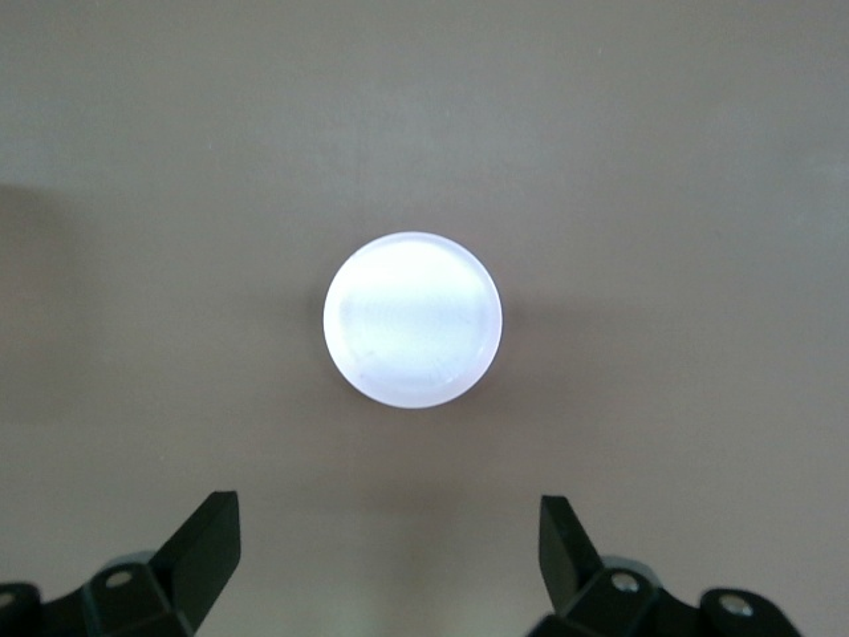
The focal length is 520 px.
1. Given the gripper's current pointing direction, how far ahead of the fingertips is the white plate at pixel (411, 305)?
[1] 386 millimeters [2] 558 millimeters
1
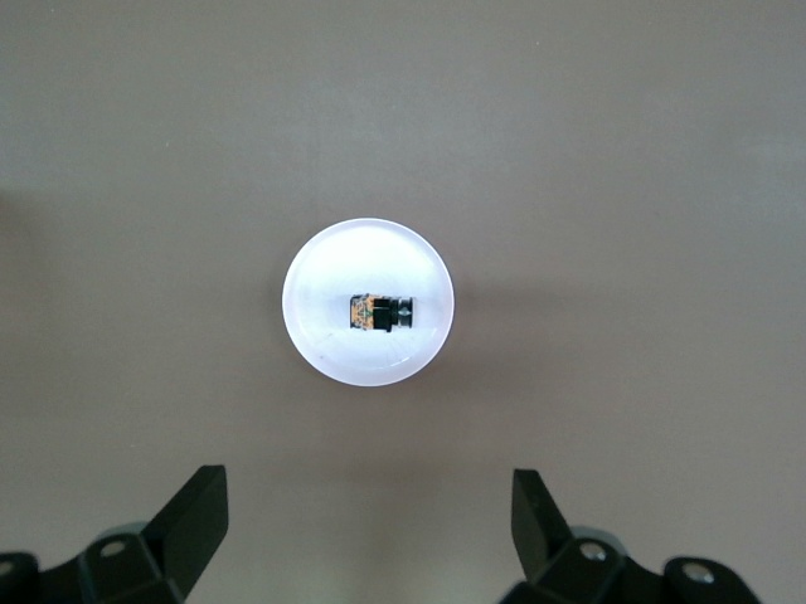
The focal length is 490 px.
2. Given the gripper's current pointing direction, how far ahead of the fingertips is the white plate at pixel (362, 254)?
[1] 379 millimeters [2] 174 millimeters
1
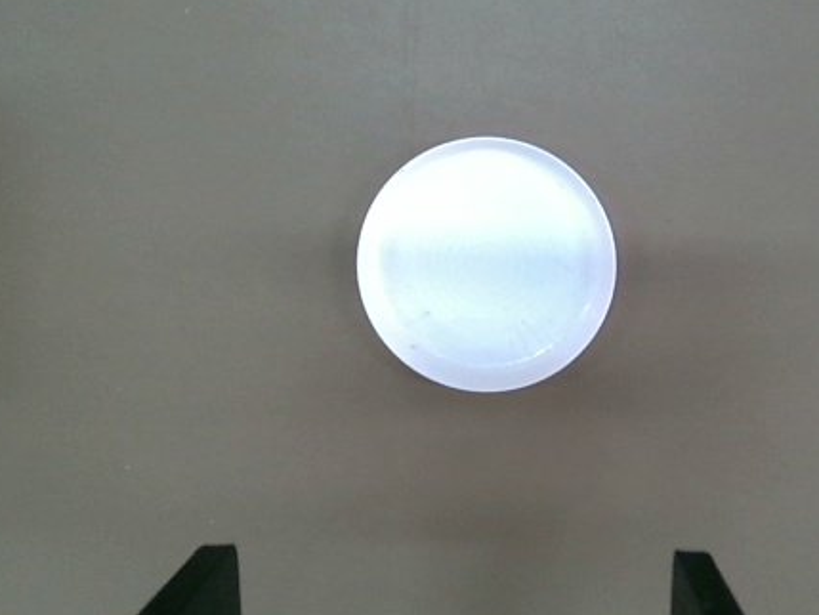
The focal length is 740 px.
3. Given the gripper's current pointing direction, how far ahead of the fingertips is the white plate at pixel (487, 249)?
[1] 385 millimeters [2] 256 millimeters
1
